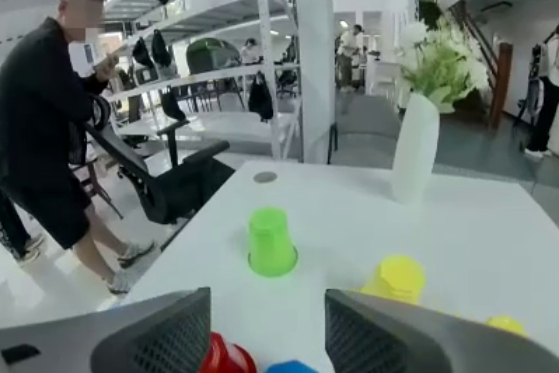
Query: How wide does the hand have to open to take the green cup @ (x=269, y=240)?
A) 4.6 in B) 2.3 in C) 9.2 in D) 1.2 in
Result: B)
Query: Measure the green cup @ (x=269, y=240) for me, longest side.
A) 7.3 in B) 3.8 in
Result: B)
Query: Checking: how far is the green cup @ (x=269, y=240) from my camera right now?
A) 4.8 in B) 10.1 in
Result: B)
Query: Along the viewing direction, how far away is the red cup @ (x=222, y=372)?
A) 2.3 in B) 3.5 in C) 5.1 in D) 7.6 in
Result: C)
